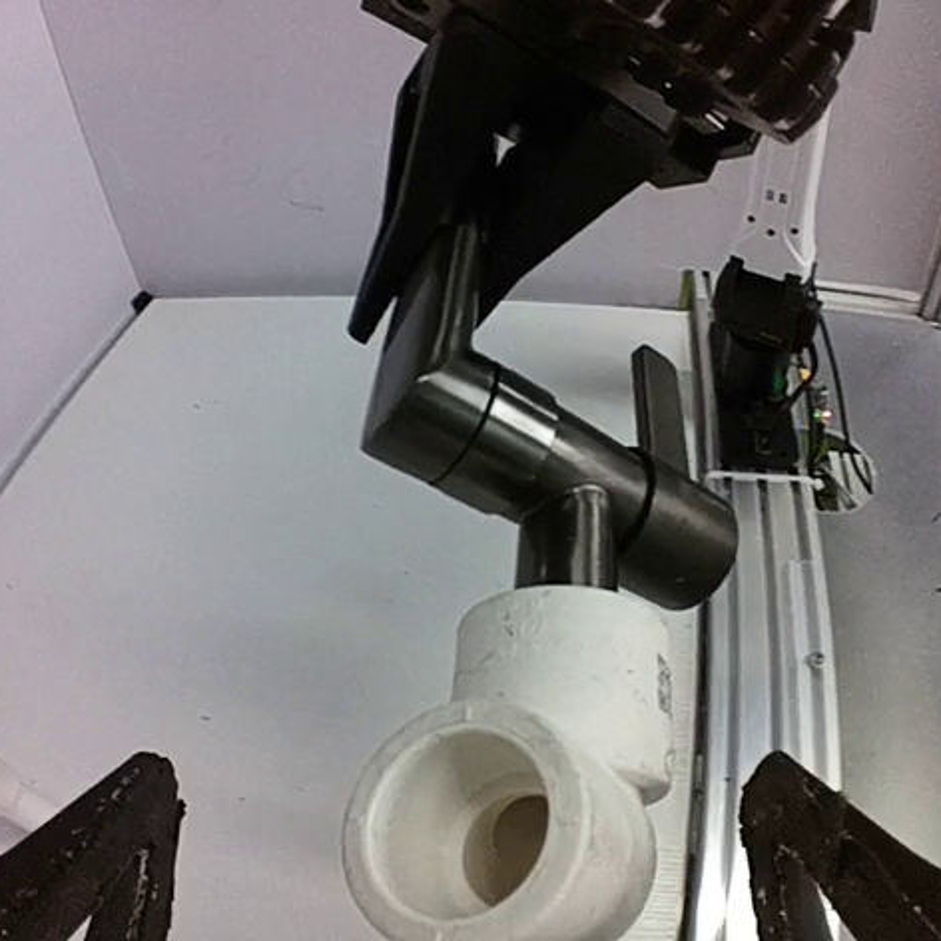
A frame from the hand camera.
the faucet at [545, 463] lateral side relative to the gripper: right
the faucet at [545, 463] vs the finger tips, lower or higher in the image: higher
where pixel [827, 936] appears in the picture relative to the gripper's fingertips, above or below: below
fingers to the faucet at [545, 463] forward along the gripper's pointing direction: 47mm
